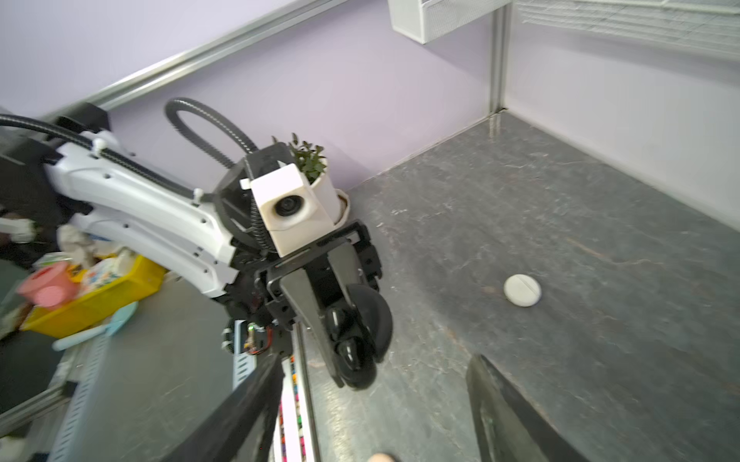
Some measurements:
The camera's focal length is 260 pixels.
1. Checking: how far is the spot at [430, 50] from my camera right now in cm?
~65.2 centimetres
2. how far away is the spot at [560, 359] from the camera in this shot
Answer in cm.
~35.9 centimetres
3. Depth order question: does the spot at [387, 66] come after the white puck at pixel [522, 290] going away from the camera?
Yes
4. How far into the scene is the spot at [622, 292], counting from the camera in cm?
~38.8 centimetres
